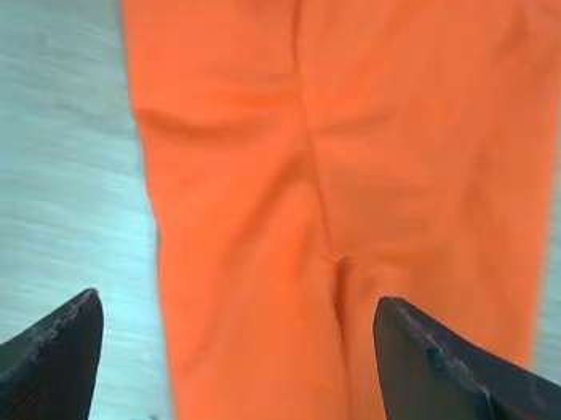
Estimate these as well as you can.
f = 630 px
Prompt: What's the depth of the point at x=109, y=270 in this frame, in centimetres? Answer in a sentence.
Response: Looking through the camera, the point at x=109, y=270 is about 31.9 cm away.

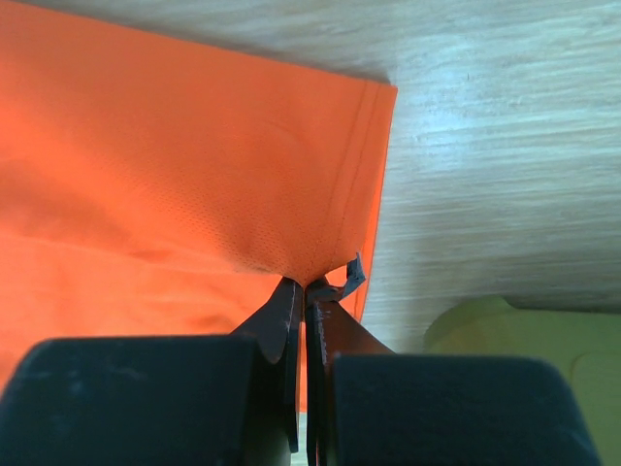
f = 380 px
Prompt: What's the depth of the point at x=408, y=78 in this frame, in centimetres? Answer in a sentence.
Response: Looking through the camera, the point at x=408, y=78 is about 20.3 cm away.

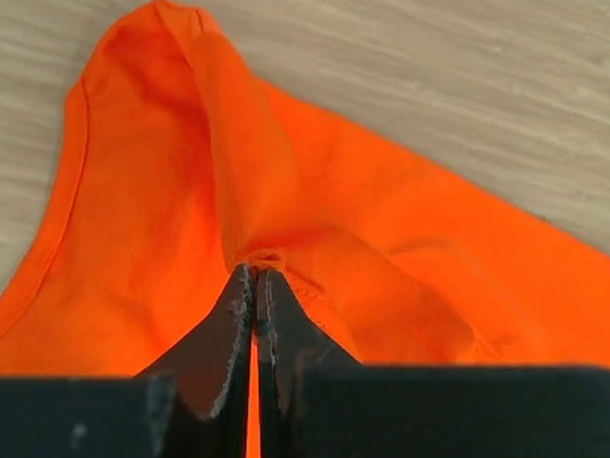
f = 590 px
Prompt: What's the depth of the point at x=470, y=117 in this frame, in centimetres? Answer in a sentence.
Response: Looking through the camera, the point at x=470, y=117 is about 35.7 cm away.

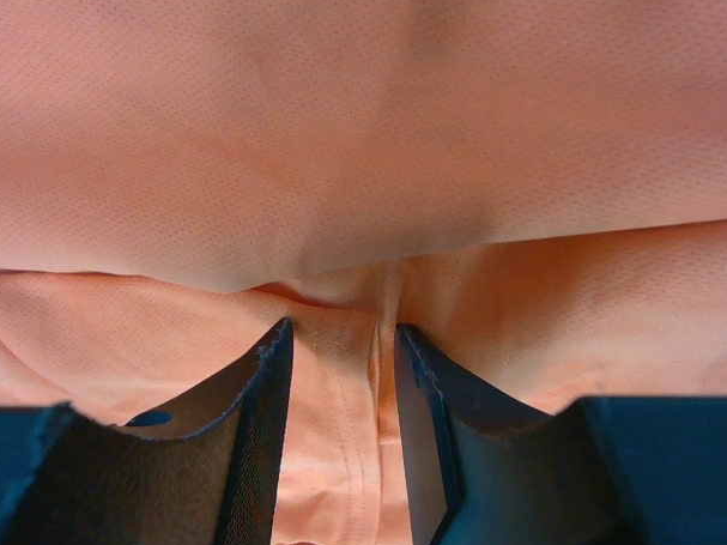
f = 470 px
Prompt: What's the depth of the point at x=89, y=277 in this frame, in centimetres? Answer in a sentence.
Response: Looking through the camera, the point at x=89, y=277 is about 16.3 cm away.

